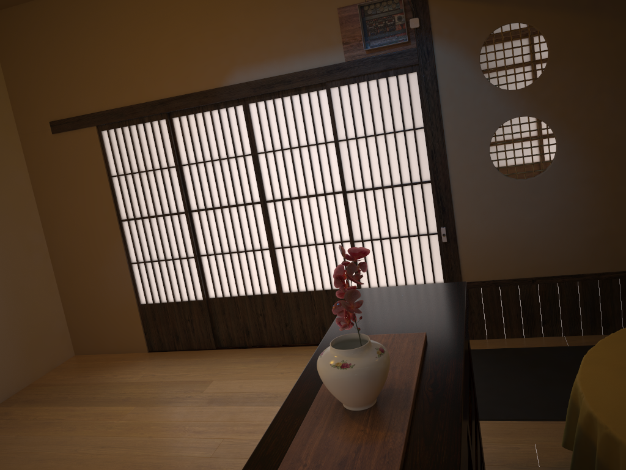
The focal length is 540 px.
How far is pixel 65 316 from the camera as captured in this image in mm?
4978

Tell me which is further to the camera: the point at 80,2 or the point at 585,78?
the point at 80,2

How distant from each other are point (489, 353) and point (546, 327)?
18.3 inches

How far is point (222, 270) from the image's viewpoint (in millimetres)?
6791

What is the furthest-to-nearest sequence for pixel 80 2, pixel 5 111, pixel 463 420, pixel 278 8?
pixel 5 111 > pixel 80 2 > pixel 278 8 > pixel 463 420

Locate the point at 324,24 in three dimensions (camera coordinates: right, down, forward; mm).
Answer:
(79, -1358, 3786)

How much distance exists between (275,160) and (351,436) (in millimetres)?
3055

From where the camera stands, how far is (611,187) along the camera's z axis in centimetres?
350

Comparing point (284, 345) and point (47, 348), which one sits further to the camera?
point (47, 348)

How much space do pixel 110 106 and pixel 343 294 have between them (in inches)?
139

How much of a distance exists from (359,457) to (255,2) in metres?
3.44

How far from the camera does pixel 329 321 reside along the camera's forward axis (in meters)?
4.30

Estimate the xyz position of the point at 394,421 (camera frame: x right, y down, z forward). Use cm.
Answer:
(19, 48, 130)

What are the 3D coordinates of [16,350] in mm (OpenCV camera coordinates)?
(-2428, 1073, 4443)

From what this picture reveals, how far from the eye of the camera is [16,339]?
4.45m

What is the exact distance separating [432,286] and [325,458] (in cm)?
121

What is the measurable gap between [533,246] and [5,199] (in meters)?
4.15

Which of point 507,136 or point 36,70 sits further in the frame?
point 507,136

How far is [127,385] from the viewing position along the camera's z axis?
4.17 metres

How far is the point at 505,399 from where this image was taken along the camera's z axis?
3.11m

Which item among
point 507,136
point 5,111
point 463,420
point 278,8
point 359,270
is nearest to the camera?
point 463,420

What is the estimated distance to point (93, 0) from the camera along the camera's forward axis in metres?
4.23

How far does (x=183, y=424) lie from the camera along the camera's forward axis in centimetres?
345
